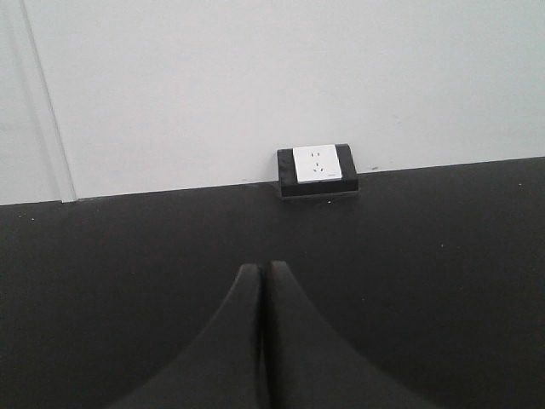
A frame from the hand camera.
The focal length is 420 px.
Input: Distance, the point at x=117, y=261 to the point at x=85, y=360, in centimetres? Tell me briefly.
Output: The real-world distance between the point at x=117, y=261 and the point at x=85, y=360 is approximately 19.9 centimetres.
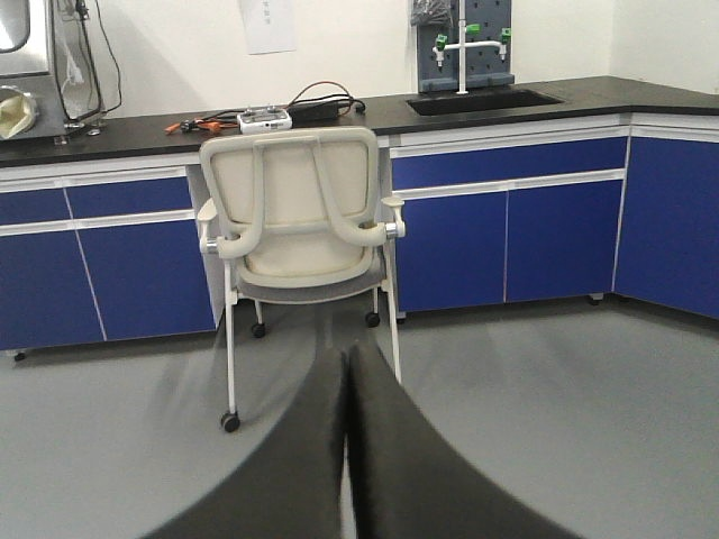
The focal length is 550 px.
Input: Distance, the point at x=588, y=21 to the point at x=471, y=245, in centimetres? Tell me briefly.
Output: The real-world distance between the point at x=588, y=21 and the point at x=471, y=245 is approximately 117.5 centimetres.
